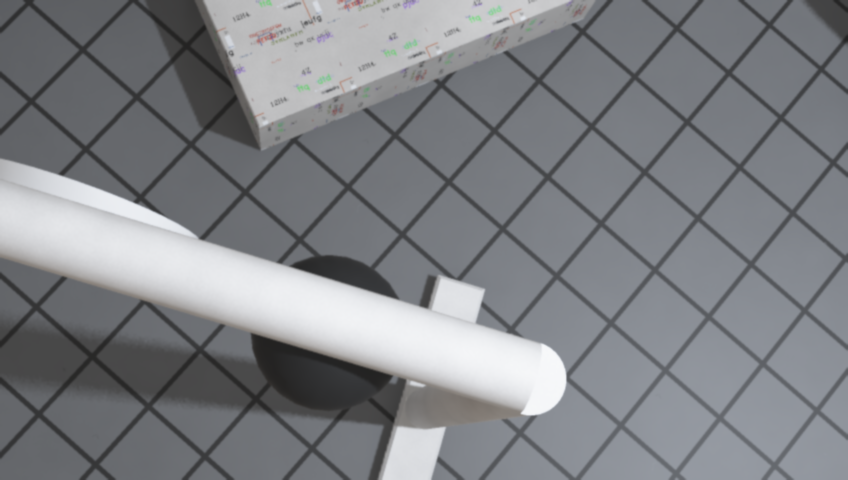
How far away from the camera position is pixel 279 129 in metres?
0.73

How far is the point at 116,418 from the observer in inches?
28.70

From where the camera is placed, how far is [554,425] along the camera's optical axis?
0.76 metres

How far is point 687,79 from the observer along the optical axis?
0.80m

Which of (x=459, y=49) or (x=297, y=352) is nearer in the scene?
(x=297, y=352)

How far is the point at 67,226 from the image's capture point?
1.304ft

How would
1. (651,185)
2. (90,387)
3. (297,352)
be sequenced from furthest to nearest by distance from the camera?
(651,185), (90,387), (297,352)

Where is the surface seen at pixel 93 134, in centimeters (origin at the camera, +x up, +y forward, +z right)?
(6.5, 75.5, -20.2)

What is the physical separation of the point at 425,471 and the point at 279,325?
350 millimetres

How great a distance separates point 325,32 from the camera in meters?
0.72

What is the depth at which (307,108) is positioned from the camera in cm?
71.5

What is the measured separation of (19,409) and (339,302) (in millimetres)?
391

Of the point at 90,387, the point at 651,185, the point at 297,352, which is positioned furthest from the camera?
the point at 651,185

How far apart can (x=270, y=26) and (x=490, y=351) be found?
36.9 centimetres

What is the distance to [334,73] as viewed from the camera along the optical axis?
2.356 feet

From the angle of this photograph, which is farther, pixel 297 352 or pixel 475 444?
pixel 475 444

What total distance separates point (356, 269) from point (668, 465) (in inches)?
15.23

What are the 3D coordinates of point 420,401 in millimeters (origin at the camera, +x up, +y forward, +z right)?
(-85, 650, -2)

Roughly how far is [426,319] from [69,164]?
16.24 inches

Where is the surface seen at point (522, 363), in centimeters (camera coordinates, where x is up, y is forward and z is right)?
(-4.1, 40.6, 3.2)

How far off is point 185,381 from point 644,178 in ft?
1.03

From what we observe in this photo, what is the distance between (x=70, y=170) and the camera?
29.54 inches
